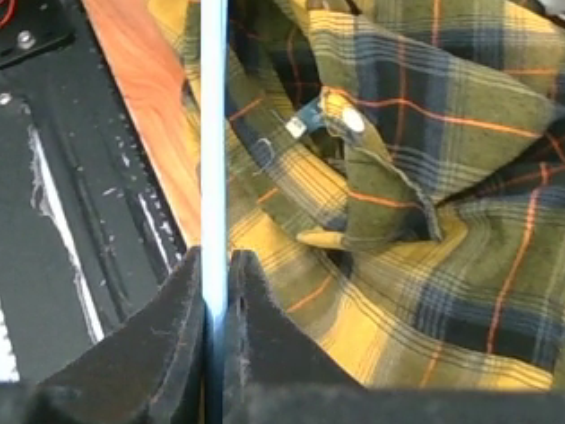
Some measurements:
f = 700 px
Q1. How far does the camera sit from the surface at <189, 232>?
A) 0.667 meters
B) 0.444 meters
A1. B

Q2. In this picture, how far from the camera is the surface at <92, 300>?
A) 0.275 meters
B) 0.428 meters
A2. B

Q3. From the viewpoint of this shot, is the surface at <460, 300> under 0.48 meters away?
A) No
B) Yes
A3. B

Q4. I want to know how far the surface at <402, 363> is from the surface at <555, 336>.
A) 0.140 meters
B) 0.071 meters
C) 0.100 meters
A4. B

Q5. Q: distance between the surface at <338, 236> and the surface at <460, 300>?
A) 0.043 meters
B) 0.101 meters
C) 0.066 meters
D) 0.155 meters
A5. C

